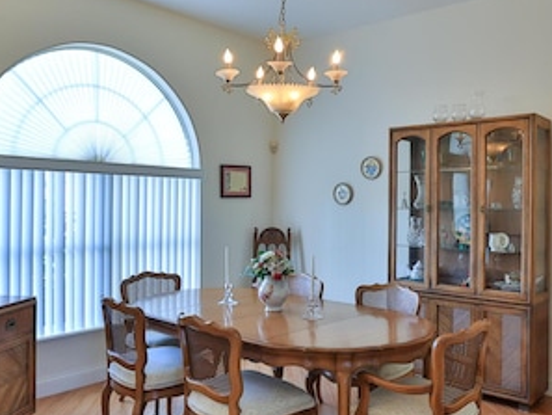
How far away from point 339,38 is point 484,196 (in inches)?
86.8

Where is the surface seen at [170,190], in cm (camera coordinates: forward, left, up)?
(477, 91, 15)

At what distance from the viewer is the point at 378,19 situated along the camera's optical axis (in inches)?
184

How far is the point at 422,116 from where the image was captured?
4478 mm

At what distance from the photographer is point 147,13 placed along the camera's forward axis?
451cm

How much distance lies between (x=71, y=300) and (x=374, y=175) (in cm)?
268

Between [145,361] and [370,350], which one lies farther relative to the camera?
[145,361]

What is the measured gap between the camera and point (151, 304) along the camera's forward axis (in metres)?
3.30

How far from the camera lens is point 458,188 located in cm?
392

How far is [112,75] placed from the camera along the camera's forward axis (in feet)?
14.7

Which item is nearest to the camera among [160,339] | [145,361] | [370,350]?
[370,350]

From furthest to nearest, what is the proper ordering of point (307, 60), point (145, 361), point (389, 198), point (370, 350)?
point (307, 60)
point (389, 198)
point (145, 361)
point (370, 350)

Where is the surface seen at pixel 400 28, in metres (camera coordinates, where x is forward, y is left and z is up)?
(4.60, -1.09, 1.55)

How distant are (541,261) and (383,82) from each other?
6.67ft

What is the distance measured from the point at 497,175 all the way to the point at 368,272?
154 cm

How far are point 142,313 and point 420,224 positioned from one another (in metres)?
2.27

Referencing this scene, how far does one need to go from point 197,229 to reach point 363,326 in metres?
2.49

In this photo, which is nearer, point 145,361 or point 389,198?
point 145,361

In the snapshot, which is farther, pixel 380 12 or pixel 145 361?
pixel 380 12

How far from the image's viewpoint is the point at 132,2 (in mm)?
4400

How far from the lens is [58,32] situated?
13.1 feet

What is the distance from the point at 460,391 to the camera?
2444 millimetres

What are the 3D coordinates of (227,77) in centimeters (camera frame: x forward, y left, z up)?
(289, 25, 69)
